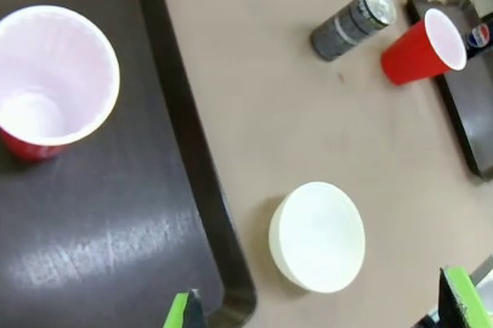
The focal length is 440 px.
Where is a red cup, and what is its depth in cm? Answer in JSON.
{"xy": [430, 50], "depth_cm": 59.1}
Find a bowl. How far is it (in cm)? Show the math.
Location: (317, 230)
Endpoints: (316, 182), (316, 290)
Span in pixels = 290 − 182 = 108 px
Actual span ≈ 11.0 cm
Distance from the camera = focal length × actual span ÷ span in pixels = 440 × 11.0 ÷ 108 = 44.8 cm
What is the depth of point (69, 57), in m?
0.30
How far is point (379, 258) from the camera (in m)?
0.54
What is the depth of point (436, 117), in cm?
73.3
